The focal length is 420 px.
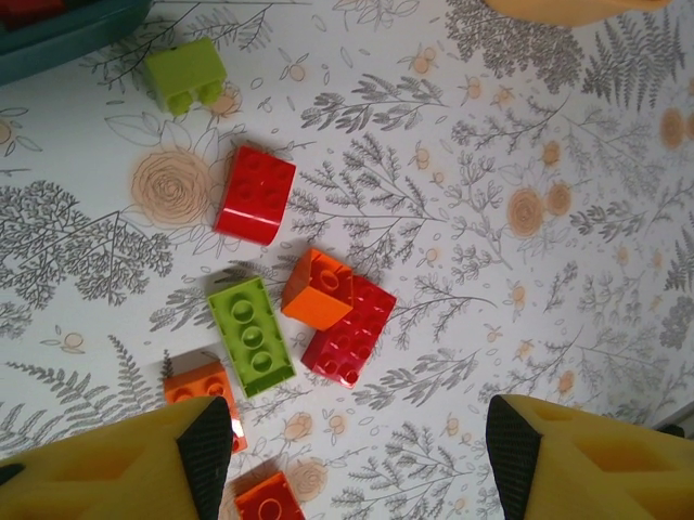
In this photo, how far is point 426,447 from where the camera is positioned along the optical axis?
12.32 inches

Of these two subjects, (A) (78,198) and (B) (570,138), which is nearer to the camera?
(A) (78,198)

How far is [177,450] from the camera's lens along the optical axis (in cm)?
6.9

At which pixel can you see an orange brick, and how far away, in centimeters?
[317,288], 24.1 centimeters

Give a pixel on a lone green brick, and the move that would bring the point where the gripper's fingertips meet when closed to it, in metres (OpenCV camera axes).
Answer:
(187,74), offset (-0.077, -0.120, 0.099)

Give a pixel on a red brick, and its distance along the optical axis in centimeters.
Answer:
(349, 330), 25.5 centimeters

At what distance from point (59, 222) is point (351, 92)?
0.177 meters

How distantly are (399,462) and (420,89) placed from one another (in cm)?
26.2

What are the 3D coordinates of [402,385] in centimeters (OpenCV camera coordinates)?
(3.7, 8.8, 29.9)

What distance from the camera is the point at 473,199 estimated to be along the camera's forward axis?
313 millimetres

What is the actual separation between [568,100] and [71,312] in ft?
1.261

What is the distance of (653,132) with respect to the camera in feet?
1.322

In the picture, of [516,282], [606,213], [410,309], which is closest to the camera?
[410,309]

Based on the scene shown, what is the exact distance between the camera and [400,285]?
0.291 metres

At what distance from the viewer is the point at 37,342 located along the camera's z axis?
0.202 meters

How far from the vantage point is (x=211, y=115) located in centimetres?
22.8

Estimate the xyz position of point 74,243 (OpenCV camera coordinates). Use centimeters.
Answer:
(-13.6, -0.9, 20.5)

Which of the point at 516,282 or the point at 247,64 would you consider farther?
the point at 516,282

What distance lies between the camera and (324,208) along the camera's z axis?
262 mm

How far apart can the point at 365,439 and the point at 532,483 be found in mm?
234
